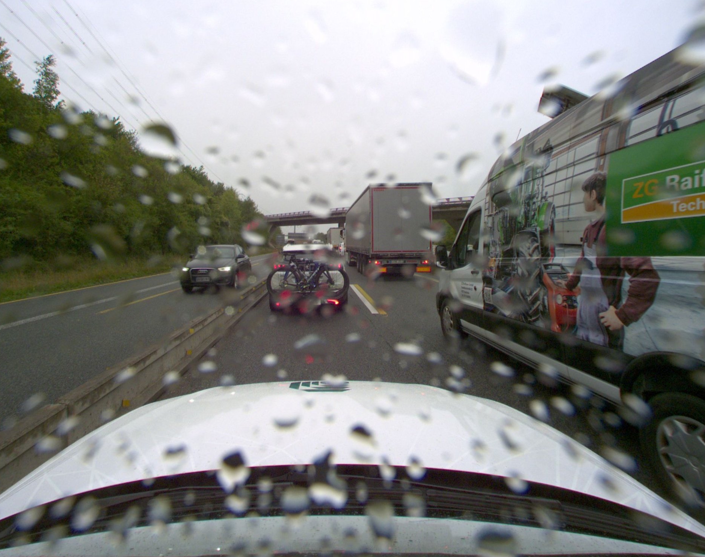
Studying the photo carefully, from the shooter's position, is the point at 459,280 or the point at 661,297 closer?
the point at 661,297

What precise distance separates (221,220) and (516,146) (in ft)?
149

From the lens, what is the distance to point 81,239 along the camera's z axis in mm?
18224

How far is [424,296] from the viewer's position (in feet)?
35.8

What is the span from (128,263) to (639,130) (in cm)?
2470

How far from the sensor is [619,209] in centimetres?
259

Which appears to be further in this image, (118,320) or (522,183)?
(118,320)

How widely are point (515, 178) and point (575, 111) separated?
924 millimetres

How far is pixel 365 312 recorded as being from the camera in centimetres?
780

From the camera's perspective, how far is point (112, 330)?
632 cm

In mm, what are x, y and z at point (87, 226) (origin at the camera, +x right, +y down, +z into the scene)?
(-15104, -2910, 19022)

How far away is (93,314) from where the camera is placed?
7.73 m

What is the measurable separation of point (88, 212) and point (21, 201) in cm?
514

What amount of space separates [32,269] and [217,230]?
28169 millimetres

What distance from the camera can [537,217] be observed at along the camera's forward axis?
3462 mm

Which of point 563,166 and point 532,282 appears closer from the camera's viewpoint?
point 563,166

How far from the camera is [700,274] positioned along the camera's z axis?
2.12 meters

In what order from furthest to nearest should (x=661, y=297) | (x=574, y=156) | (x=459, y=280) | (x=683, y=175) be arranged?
1. (x=459, y=280)
2. (x=574, y=156)
3. (x=661, y=297)
4. (x=683, y=175)

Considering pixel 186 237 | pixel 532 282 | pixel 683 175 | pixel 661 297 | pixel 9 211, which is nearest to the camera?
pixel 683 175

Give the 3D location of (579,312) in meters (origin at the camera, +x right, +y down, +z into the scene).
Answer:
(1.71, 0.24, 3.04)

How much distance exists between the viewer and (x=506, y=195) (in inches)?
161

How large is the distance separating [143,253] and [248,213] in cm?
4912

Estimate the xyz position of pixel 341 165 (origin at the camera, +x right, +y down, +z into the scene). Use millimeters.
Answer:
(-503, -4475, 14252)
